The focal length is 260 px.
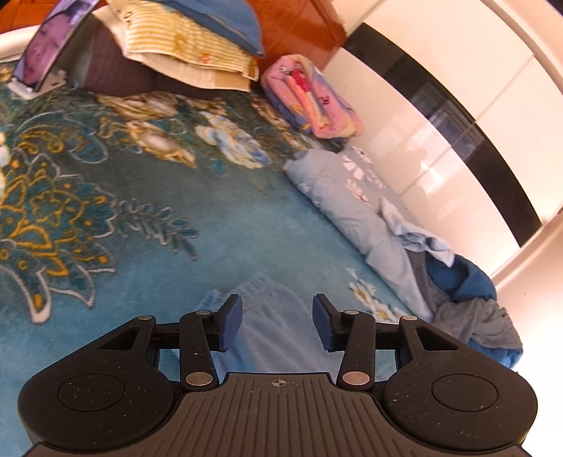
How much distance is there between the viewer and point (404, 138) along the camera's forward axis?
1627 mm

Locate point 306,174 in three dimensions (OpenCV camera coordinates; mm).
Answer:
(50, -110, 531)

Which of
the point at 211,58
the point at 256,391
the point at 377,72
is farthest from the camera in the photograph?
the point at 377,72

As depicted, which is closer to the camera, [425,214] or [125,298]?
[125,298]

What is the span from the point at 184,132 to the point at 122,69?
0.172 meters

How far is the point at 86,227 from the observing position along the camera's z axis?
190mm

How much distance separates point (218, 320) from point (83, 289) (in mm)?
137

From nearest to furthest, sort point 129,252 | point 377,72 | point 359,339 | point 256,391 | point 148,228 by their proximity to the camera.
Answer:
point 256,391 < point 359,339 < point 129,252 < point 148,228 < point 377,72

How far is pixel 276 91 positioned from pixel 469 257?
178.1 centimetres

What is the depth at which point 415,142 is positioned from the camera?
160.3 centimetres

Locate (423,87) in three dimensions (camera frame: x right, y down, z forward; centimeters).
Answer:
(98.5, -99.6, 145.7)

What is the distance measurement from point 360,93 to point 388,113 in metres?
0.242

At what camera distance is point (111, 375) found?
0.052 m

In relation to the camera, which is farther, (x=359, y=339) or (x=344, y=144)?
(x=344, y=144)

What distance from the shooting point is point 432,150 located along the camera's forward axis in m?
1.573

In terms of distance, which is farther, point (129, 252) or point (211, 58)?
point (211, 58)

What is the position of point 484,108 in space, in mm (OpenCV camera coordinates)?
(1434, -873, 1307)

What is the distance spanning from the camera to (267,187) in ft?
1.630

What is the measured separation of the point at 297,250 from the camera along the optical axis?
1.354ft

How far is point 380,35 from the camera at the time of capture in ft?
4.715

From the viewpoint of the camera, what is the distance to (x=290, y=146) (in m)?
0.789

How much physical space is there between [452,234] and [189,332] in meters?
2.054

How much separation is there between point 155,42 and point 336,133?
88.3 cm
